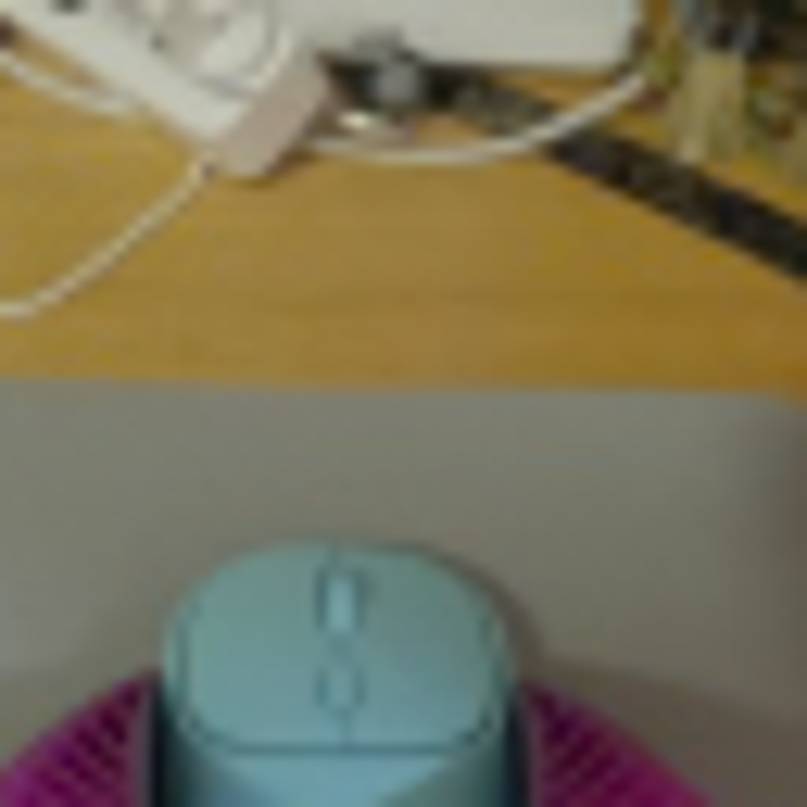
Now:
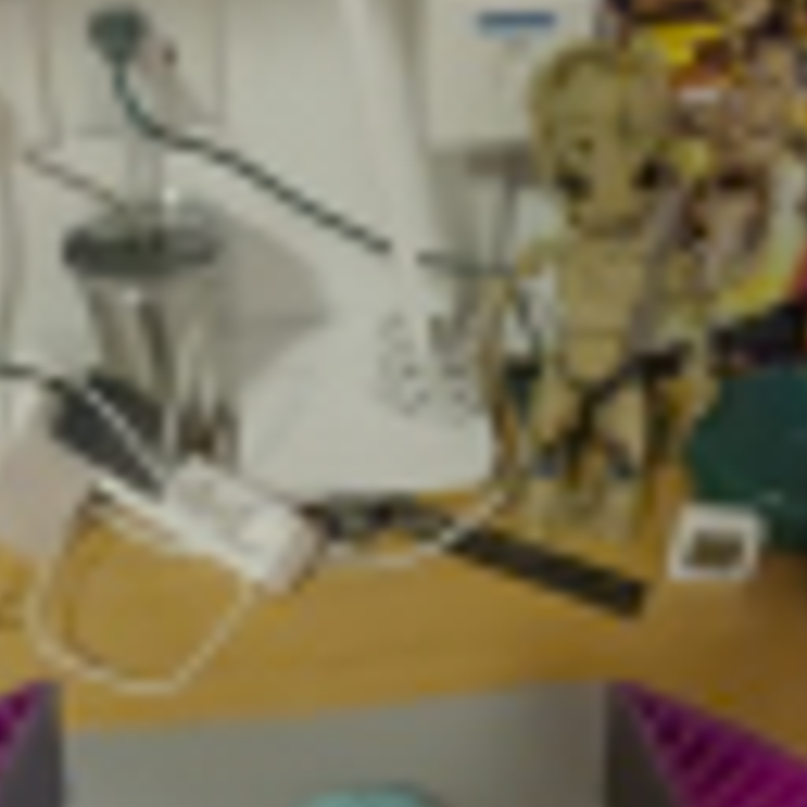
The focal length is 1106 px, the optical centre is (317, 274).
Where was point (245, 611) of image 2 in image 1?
[187, 200]
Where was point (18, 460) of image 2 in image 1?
out of view
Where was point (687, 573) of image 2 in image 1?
out of view
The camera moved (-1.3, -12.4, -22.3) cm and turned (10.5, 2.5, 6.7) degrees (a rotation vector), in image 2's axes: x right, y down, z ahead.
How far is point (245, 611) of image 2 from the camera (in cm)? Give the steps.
In image 1: (187, 200)
Lens distortion: too large to triangulate
Estimated depth: about 52.8 cm
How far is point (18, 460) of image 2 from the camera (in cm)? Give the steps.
In image 1: out of view, so can't triangulate
Estimated depth: about 52.5 cm
